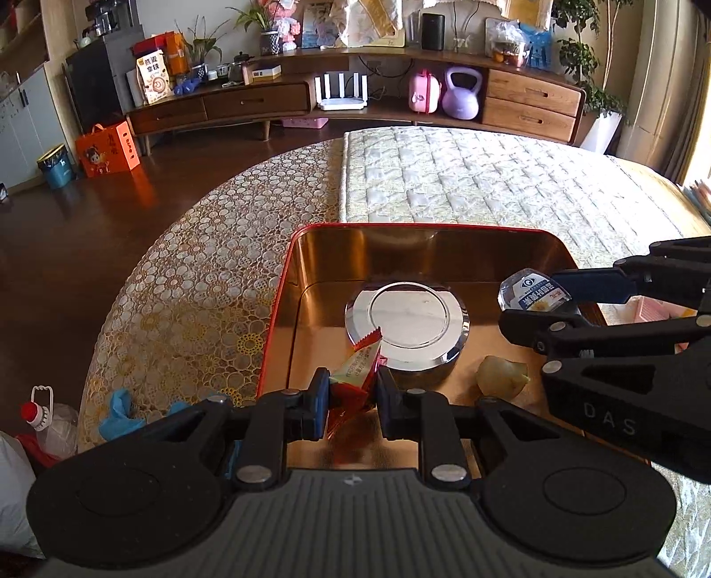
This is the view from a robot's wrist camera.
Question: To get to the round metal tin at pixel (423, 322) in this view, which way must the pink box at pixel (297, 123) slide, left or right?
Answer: right

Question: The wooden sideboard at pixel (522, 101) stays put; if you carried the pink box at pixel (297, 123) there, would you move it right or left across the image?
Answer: right

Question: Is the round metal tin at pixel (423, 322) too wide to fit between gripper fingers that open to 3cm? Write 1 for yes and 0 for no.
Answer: 1

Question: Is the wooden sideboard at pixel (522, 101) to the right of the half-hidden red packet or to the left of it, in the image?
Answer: right

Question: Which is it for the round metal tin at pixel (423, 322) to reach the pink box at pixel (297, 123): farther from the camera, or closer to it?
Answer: farther

